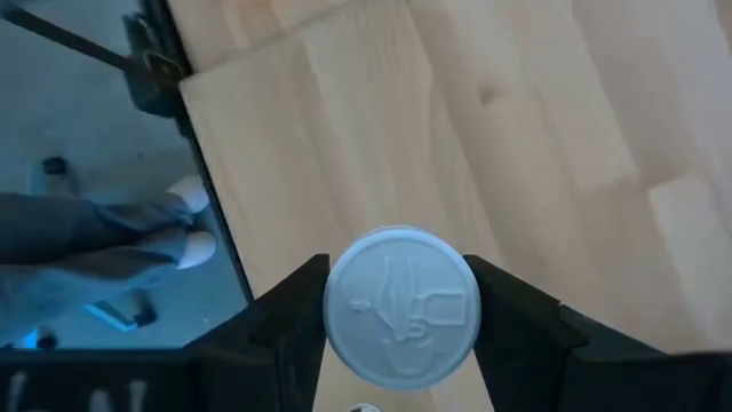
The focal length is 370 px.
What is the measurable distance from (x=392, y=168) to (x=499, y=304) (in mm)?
207

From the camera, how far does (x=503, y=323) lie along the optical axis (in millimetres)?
76

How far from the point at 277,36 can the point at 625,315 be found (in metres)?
0.361

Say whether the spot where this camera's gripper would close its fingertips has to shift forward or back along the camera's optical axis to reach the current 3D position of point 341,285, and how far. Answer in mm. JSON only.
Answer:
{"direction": "back", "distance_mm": 21}

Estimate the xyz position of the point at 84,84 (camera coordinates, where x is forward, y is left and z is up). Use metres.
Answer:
(1.283, 0.992, 0.426)

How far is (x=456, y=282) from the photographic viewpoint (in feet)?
0.286

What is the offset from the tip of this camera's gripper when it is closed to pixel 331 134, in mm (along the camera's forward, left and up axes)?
(177, 37, 73)

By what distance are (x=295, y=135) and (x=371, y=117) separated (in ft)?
0.201

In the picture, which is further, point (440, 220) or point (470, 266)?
point (440, 220)

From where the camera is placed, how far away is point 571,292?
305 mm

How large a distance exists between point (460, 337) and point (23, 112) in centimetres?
180.9

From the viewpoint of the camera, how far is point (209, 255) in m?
1.187

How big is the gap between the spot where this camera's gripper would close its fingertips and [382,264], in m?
0.022

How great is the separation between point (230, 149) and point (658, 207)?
348 millimetres

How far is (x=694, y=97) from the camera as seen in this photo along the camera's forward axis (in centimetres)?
28.5

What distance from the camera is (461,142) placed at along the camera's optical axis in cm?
27.2

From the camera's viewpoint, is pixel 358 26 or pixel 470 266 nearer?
pixel 470 266

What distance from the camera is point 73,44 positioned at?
0.693 feet

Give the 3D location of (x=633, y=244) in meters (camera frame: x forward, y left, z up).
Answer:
(0.296, -0.218, -0.032)

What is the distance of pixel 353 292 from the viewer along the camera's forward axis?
8.8 centimetres

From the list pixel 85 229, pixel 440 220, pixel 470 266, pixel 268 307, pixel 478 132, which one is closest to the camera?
pixel 268 307

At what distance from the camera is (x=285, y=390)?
0.063 m

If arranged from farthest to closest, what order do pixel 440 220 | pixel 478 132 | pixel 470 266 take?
pixel 478 132 > pixel 440 220 > pixel 470 266

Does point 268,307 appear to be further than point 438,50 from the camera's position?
No

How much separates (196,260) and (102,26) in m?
0.891

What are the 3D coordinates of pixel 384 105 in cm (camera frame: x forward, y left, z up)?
(27.9, -1.5, 7.5)

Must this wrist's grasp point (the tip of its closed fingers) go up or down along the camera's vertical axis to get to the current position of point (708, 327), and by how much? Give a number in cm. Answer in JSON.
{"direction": "down", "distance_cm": 7.9}
